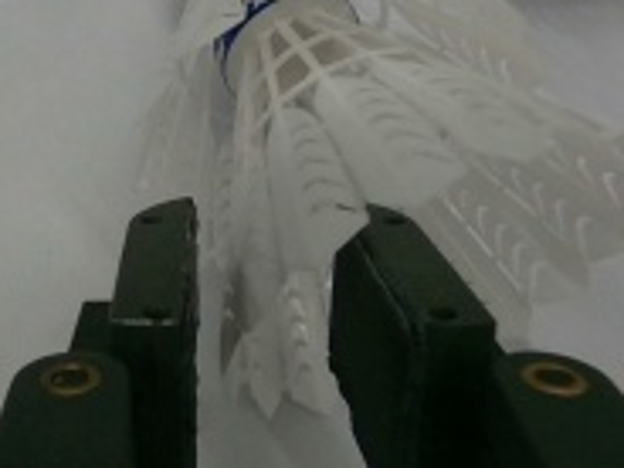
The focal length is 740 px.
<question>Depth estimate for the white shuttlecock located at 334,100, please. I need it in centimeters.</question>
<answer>That's 8.9 centimeters.</answer>
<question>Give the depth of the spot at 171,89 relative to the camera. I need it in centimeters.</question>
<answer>The depth is 14.6 centimeters.</answer>
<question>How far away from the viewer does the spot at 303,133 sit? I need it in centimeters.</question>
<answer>It's 8.9 centimeters away.</answer>
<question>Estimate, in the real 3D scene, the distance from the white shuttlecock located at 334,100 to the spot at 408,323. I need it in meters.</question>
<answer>0.030 meters or so.</answer>
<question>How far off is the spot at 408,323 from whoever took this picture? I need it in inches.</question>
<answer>About 2.9 inches from the camera.</answer>
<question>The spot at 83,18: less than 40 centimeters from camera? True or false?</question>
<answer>true</answer>
